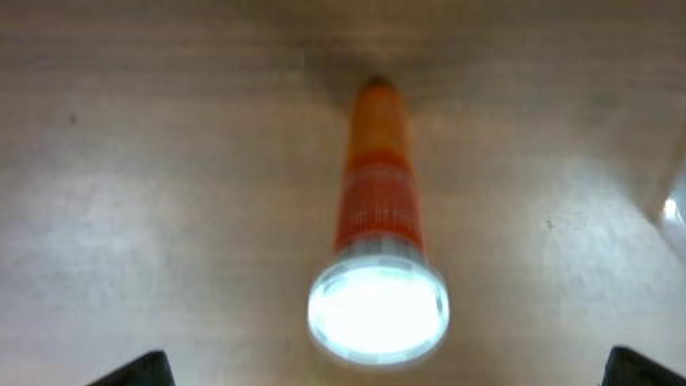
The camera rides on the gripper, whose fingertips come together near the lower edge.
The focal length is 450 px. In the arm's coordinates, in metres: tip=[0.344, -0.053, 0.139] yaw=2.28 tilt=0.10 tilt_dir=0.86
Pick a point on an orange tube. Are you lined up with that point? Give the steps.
Orange tube: at (378, 200)
Going straight down, the gripper lands at: (389, 309)
Gap right in the picture ≈ -0.003 m
Gap up in the picture ≈ 0.015 m
Picture right, in the arm's axes = (cos(yaw), sin(yaw)) = (cos(2.28), sin(2.28)) = (-0.651, 0.759)
Picture up, in the arm's axes = (-sin(yaw), cos(yaw)) = (-0.759, -0.651)
Move = gap right × picture right + gap up × picture up = -0.003 × (-0.651, 0.759) + 0.015 × (-0.759, -0.651) = (-0.009, -0.012) m
Target = tip + move = (0.344, -0.053) + (-0.009, -0.012) = (0.335, -0.065) m
Distance to move = √((-0.009)² + (-0.012)²) = 0.015 m
Lined up (within 0.02 m)? 0.015 < 0.02, so yes
